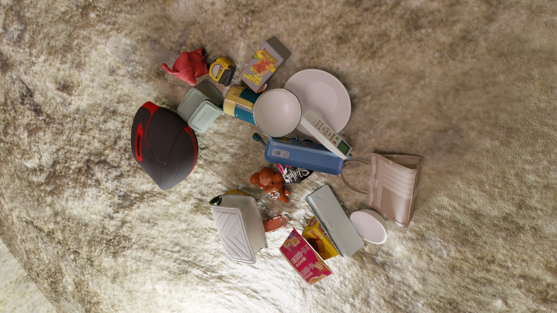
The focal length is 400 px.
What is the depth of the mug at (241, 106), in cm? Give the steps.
Endpoints: (233, 84), (254, 124)
Real span ≈ 11.5 cm
Span in the image = √((254 − 233)² + (124 − 84)²) = 45 px
Distance = focal length × real span ÷ span in the image = 400 × 11.5 ÷ 45 = 102.2 cm
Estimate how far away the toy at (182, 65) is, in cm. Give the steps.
Endpoints: (166, 72), (204, 50)
Real span ≈ 11.5 cm
Span in the image = √((204 − 166)² + (72 − 50)²) = 44 px
Distance = focal length × real span ÷ span in the image = 400 × 11.5 ÷ 44 = 104.5 cm
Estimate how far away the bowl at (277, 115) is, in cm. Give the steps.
Endpoints: (252, 112), (301, 112)
Real span ≈ 11.8 cm
Span in the image = 301 − 252 = 49 px
Distance = focal length × real span ÷ span in the image = 400 × 11.8 ÷ 49 = 96.3 cm
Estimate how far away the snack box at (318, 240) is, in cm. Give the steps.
Endpoints: (310, 218), (336, 256)
Real span ≈ 13.0 cm
Span in the image = √((336 − 310)² + (256 − 218)²) = 46 px
Distance = focal length × real span ÷ span in the image = 400 × 13.0 ÷ 46 = 113.0 cm
